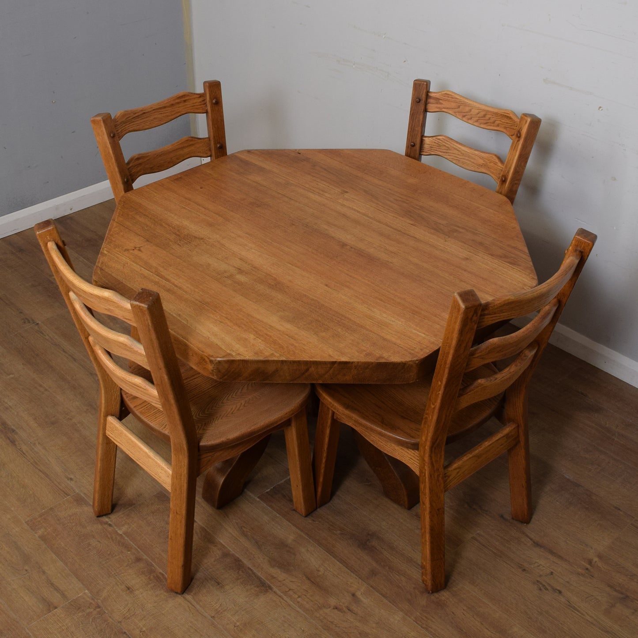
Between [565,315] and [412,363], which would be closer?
[412,363]

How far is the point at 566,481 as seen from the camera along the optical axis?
2.04 metres

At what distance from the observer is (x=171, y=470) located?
1.56 metres

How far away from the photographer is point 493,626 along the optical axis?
165 centimetres

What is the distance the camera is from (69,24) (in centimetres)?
289

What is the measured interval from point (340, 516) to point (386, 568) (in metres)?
0.20

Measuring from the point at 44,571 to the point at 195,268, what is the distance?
87 cm

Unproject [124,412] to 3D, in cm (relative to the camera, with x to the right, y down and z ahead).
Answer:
(-50, 24, 176)

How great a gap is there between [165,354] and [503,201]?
1.13 meters

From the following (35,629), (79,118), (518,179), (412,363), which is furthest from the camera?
(79,118)

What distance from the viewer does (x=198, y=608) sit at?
5.46ft

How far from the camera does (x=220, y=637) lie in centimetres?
160

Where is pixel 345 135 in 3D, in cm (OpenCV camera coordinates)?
(12, -79, 292)

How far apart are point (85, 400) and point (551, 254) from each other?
170cm

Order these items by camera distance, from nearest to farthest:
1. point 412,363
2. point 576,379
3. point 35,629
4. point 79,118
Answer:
point 412,363 → point 35,629 → point 576,379 → point 79,118

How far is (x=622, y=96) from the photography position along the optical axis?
2086 millimetres

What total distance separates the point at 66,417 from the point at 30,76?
155cm

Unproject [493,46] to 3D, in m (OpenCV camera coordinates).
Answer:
(0.59, -0.92, 2.31)

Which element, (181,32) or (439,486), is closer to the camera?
(439,486)

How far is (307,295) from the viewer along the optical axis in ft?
5.04

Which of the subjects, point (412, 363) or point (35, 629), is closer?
point (412, 363)

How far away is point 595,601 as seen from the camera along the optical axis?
1719mm

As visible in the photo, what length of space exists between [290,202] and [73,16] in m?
1.68
